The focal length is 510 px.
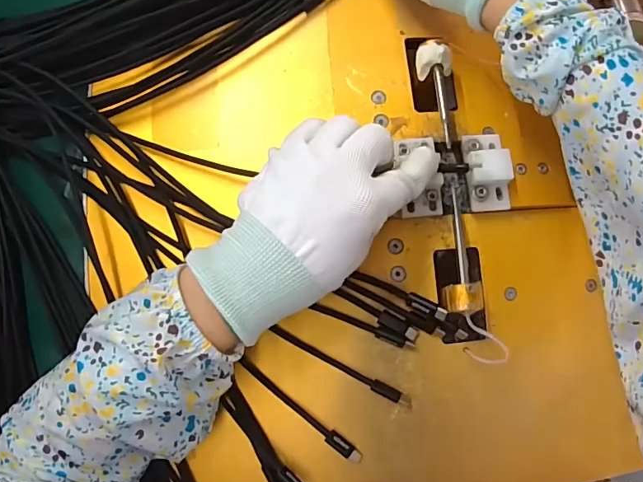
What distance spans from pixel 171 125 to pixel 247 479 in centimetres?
24.6

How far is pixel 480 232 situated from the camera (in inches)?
12.50

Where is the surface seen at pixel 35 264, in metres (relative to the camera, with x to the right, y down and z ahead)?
(-0.210, 0.012, 0.328)

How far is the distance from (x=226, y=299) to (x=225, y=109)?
15.8 centimetres

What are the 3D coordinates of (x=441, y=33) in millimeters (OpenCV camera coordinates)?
(85, -156, 345)

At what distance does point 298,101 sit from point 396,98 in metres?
0.066

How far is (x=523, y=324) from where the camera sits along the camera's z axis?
0.307 metres

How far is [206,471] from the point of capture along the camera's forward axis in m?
0.306

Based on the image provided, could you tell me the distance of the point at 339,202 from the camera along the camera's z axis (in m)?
0.234

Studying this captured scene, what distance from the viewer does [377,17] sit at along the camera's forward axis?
345 millimetres

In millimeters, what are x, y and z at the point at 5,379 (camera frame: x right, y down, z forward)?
(-231, 92, 303)

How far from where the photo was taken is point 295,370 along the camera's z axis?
12.23 inches

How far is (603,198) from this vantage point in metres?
0.251

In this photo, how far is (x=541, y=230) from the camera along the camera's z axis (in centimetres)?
31.8

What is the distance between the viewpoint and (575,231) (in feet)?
1.036

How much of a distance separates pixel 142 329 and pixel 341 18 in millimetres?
254
